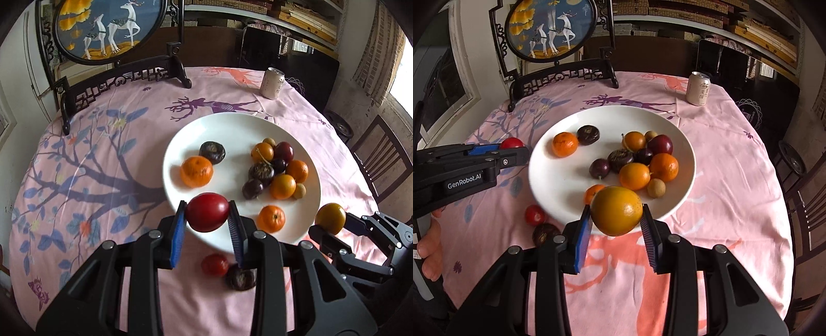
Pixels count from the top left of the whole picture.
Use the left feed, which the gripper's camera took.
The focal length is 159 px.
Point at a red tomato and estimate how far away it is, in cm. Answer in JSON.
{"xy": [208, 212], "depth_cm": 10.6}
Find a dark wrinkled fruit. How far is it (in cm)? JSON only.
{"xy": [241, 277], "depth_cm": 14.6}
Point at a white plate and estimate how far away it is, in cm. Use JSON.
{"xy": [233, 129], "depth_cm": 29.7}
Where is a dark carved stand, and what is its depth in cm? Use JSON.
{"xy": [124, 78], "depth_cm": 35.7}
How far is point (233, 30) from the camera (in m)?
0.77
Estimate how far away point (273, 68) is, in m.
0.39
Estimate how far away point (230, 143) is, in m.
0.28
